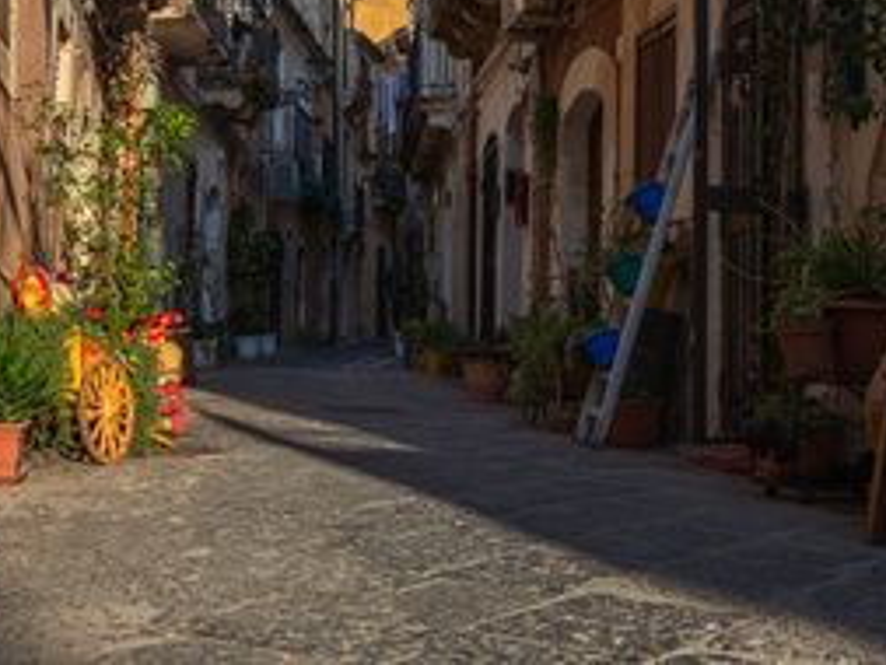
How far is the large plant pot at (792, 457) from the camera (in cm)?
726.2
